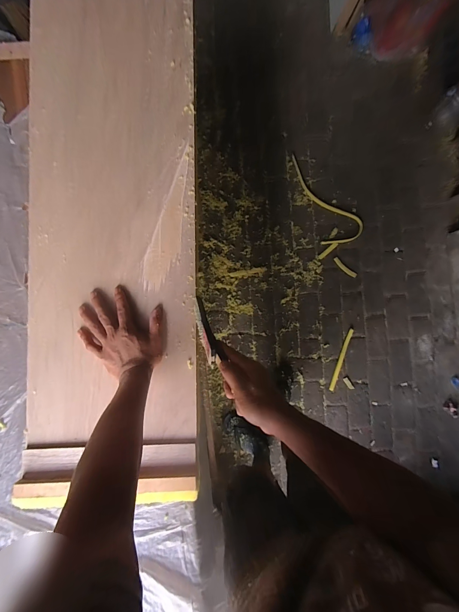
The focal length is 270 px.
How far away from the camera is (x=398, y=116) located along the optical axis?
1293 millimetres

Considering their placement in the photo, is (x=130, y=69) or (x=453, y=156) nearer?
(x=130, y=69)

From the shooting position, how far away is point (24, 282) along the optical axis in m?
0.500

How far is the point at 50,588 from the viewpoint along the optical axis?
18.5cm

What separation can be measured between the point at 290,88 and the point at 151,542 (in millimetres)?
1662

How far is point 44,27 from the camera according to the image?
0.481 meters

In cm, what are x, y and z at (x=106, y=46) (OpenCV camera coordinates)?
(-22.7, -47.9, 49.7)

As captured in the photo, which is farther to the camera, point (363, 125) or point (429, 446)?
point (363, 125)

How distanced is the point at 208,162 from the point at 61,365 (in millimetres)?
1123

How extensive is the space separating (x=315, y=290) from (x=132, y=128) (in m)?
0.993

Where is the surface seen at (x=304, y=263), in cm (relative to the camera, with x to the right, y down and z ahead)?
(35.2, -19.9, 126.7)

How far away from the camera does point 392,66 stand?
121.4 cm

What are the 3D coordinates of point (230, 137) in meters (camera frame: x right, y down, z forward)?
(0.003, -0.794, 1.265)

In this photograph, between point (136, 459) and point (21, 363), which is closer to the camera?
point (136, 459)

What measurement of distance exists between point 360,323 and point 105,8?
1.307m

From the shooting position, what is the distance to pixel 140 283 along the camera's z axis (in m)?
0.490

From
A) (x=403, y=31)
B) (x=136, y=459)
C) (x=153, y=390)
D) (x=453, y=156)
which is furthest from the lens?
(x=453, y=156)

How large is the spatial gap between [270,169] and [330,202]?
0.330 metres

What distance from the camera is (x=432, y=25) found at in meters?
1.154

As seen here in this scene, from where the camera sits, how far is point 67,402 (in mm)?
476

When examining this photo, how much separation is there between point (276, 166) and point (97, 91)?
94.1 cm

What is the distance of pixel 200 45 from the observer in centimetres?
120.1

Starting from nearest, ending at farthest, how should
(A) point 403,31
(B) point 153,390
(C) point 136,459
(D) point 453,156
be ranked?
(C) point 136,459 < (B) point 153,390 < (A) point 403,31 < (D) point 453,156
